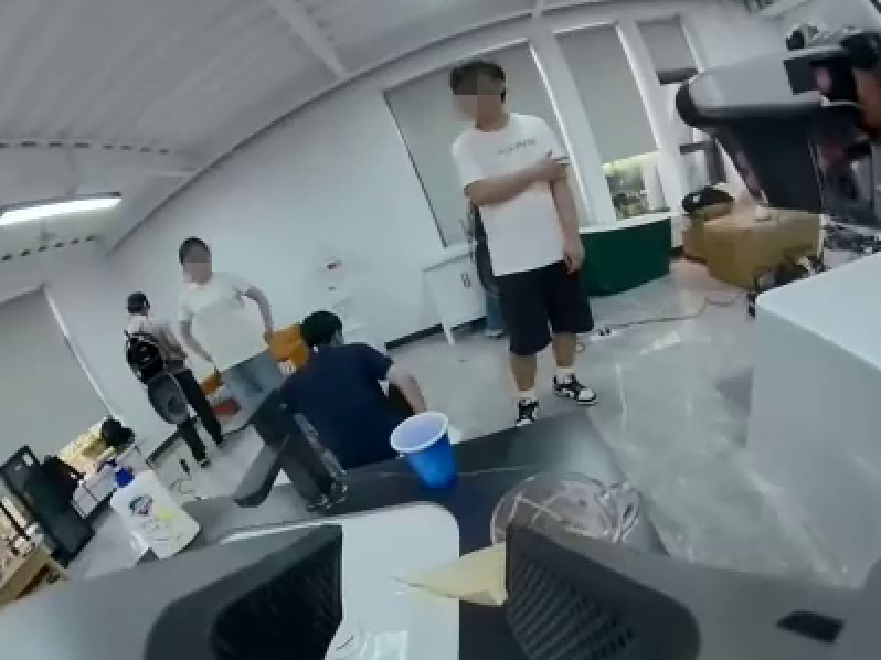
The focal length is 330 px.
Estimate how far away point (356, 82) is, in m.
2.59
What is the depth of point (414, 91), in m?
2.66
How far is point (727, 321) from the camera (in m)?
1.67
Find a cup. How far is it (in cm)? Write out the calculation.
Position in the image: (420, 438)
Edge pixels: (416, 416), (430, 487)
Apparent span = sqrt((430 - 416)^2 + (487 - 416)^2) = 72 px
Physical span: about 8.9 cm
Depth = focal length * physical span / apparent span = 330 * 8.9 / 72 = 40.8 cm
